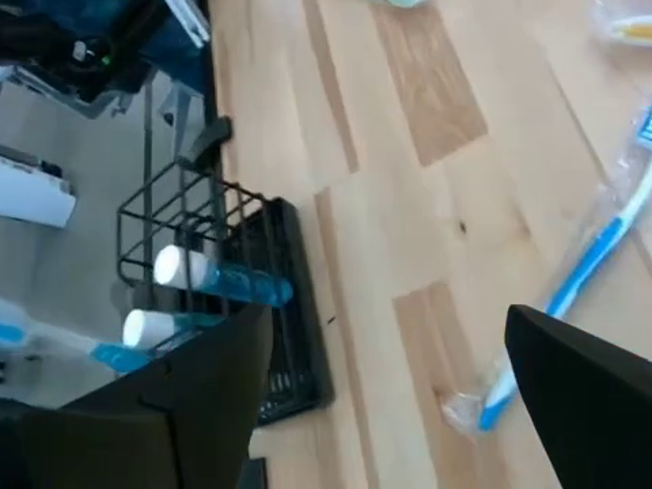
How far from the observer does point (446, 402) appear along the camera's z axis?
0.766 feet

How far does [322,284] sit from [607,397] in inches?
9.71

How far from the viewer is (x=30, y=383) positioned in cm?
246.3

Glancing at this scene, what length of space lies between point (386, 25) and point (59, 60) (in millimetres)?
516

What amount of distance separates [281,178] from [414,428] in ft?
0.71

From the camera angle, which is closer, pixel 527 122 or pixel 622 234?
pixel 622 234

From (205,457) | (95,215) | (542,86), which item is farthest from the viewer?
(95,215)

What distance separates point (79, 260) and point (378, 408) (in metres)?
2.66

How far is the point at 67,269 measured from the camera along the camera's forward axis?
258.6cm

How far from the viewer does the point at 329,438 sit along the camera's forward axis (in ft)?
0.90

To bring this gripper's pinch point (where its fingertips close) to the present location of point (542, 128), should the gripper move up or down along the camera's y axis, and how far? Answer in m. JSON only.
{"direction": "up", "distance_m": 0.083}

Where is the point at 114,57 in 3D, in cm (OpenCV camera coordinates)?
(-29.8, -26.4, 63.5)

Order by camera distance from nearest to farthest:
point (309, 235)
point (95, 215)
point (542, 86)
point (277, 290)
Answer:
point (542, 86) < point (277, 290) < point (309, 235) < point (95, 215)

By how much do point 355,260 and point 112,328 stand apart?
2.12 m

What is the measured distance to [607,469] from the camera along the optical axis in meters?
0.07

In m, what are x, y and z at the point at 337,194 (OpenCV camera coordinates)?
(0.009, -0.036, 0.321)

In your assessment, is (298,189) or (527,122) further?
(298,189)

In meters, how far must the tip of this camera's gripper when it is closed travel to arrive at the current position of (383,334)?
0.17

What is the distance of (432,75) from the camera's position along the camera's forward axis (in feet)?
0.96

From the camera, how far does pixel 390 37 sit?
32.5cm

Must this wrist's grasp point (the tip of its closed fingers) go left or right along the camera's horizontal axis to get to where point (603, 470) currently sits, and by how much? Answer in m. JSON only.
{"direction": "right", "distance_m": 0.029}

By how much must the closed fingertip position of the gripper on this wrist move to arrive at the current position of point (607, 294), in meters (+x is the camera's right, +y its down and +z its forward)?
(0.115, 0.004, 0.089)

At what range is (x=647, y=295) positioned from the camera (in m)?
0.19

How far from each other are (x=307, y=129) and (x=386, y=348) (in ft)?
0.62

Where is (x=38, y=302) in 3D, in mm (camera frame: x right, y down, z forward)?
(-1712, 345, 2704)

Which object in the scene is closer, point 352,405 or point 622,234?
point 622,234

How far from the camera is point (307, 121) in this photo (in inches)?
14.22
